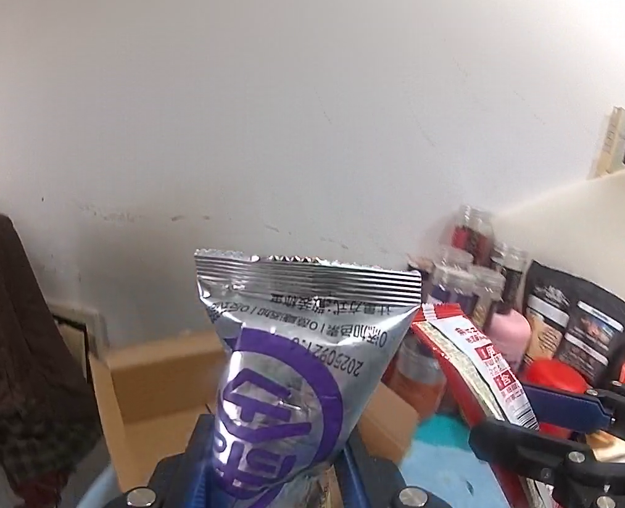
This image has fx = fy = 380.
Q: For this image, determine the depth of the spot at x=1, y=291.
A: about 60.9 cm
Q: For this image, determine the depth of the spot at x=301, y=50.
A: about 62.9 cm
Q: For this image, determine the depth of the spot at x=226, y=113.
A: about 68.2 cm
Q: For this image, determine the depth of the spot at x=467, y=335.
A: about 16.9 cm
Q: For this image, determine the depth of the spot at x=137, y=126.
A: about 72.0 cm
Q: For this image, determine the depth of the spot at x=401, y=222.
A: about 66.6 cm
